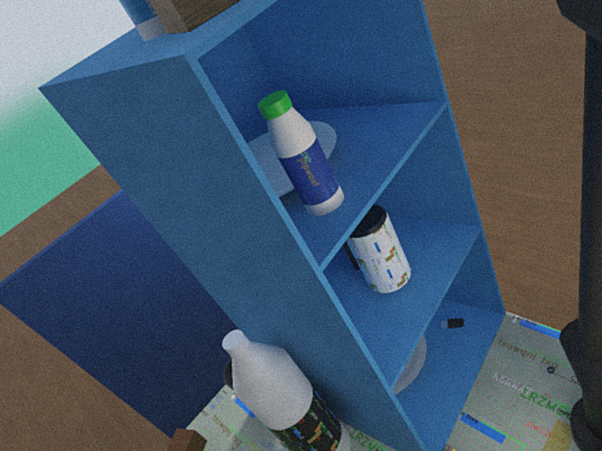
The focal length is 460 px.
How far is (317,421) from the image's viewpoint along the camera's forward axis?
0.674 metres

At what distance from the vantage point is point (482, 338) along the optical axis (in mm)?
781

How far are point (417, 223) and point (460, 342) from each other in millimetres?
233

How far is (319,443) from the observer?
2.255ft

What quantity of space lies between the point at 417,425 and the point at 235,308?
34.6 centimetres

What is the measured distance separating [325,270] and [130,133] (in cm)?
40.3

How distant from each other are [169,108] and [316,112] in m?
0.366

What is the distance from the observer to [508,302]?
1528 millimetres

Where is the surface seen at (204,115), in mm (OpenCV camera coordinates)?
(-71, -82, 345)

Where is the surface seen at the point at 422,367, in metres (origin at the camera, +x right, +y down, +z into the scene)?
(0.212, 0.247, 0.791)

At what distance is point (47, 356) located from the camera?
2516mm

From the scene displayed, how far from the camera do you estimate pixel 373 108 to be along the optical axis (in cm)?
62.9

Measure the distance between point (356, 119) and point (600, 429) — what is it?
504 millimetres

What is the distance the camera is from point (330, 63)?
0.630m

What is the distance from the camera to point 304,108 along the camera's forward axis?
0.729 metres

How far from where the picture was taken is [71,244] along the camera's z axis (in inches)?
37.31

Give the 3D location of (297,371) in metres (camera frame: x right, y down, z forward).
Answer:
(-0.004, 0.206, 0.649)
